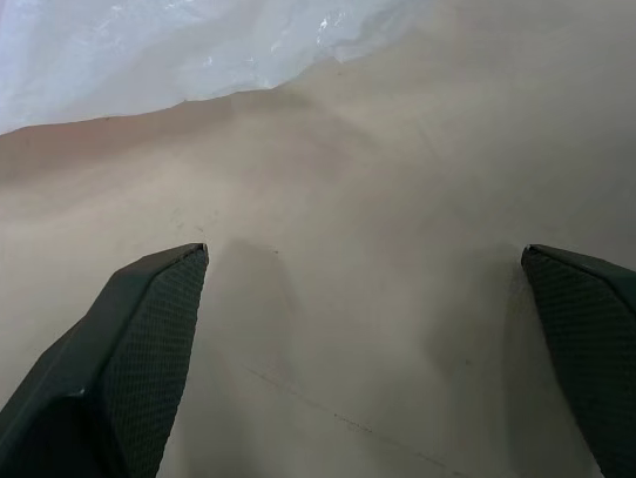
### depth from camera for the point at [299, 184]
~12.1 cm

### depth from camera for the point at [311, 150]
~12.5 cm

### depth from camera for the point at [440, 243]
~10.9 cm

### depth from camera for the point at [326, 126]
~12.7 cm

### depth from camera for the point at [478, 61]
~13.3 cm

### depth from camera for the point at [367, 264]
~10.8 cm

